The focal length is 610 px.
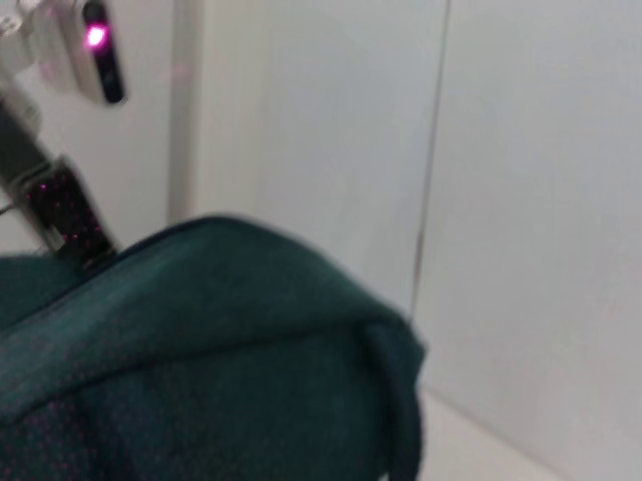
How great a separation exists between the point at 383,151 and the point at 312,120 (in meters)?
0.151

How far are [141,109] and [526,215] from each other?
104.9cm

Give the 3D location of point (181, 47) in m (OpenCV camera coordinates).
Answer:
(-0.315, -0.418, 1.311)

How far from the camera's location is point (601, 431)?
0.442m

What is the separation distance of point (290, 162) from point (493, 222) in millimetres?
352

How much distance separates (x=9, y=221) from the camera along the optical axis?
133.2 centimetres

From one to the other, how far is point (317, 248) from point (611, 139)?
1.291 feet

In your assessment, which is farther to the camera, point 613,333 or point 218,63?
point 218,63

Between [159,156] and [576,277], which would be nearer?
[576,277]

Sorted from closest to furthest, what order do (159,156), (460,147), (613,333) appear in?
(613,333) → (460,147) → (159,156)

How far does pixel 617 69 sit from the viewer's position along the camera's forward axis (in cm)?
40.7

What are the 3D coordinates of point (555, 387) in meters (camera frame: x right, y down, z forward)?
(0.175, 0.112, 0.471)

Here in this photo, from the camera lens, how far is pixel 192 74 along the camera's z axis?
1241 mm

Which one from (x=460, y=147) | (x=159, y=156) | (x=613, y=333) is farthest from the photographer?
(x=159, y=156)

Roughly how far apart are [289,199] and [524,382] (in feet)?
1.330

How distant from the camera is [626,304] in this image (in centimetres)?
41.6

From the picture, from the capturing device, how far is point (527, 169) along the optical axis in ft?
1.556

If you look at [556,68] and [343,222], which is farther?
[343,222]

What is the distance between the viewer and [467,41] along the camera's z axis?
51.8cm

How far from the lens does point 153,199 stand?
4.596ft

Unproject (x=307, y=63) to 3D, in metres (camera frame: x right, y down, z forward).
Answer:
(-0.025, -0.219, 0.747)

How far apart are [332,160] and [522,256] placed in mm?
289

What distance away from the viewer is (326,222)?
0.724 m
